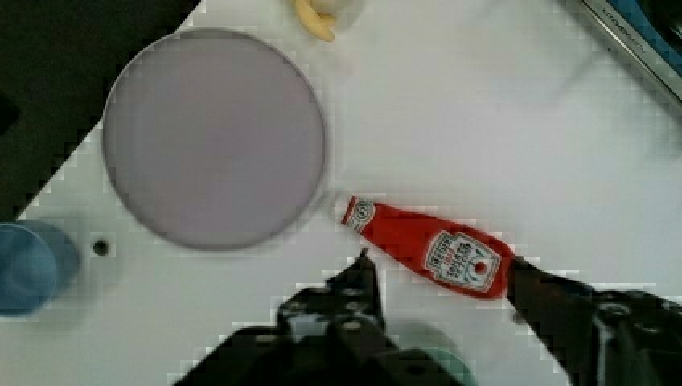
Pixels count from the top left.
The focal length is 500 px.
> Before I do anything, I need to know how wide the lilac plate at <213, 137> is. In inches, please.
9.2 inches.
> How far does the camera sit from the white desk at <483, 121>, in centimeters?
56.8 centimeters.
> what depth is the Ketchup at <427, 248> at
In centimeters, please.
52.9 centimeters.
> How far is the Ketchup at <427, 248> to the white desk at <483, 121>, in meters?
0.162 meters.
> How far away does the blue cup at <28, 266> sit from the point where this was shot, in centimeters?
54.0 centimeters.
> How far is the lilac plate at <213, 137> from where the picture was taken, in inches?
21.7 inches.
